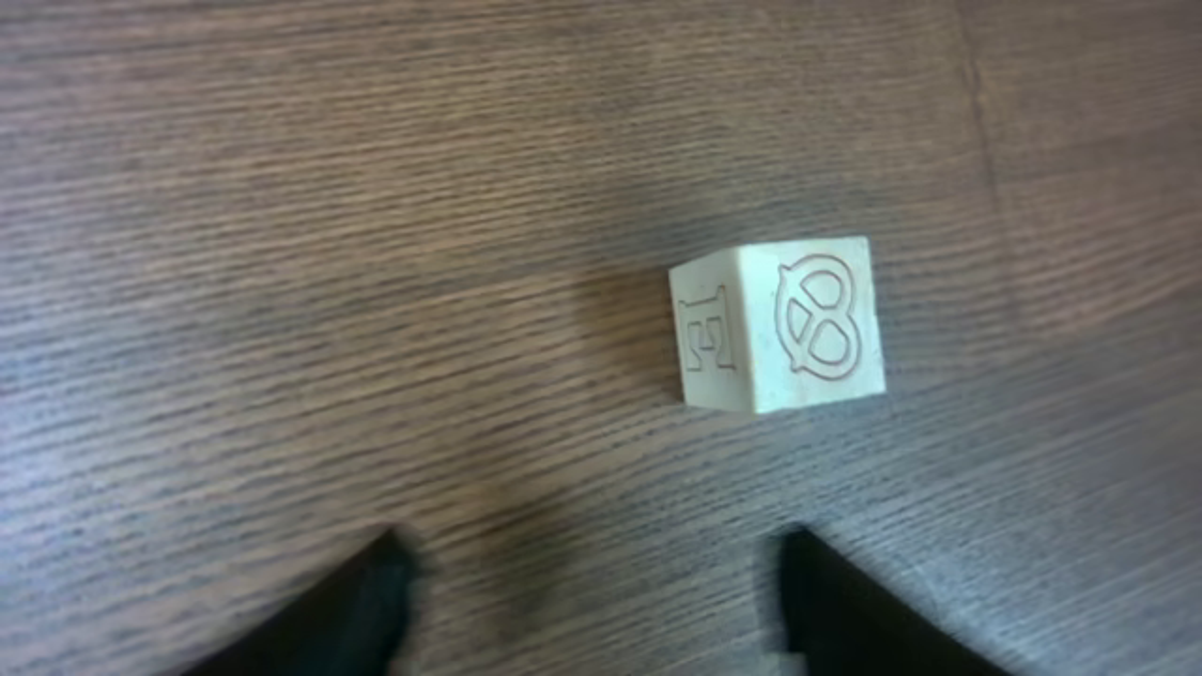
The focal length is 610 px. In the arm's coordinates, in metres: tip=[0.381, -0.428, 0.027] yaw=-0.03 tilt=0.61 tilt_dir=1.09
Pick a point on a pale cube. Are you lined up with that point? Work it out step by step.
Pale cube: pixel (774, 301)
Spot straight below the gripper: (550, 513)
Offset right in the picture ~ 0.034 m
Offset up in the picture ~ 0.042 m
Picture right, in the arm's axes = (cos(yaw), sin(yaw)) = (cos(-0.03), sin(-0.03)) = (1.000, -0.030)
Picture up, in the arm's axes = (-sin(yaw), cos(yaw)) = (0.030, 1.000)
Move = offset right * picture right + offset up * picture up = 0.034 * (1.000, -0.030) + 0.042 * (0.030, 1.000) = (0.035, 0.041) m
New position = tip + move = (0.381, -0.428) + (0.035, 0.041) = (0.416, -0.387) m
Length of the move = sqrt(0.035**2 + 0.041**2) = 0.054 m
Lined up (within 0.02 m)? 0.054 >= 0.02, so no
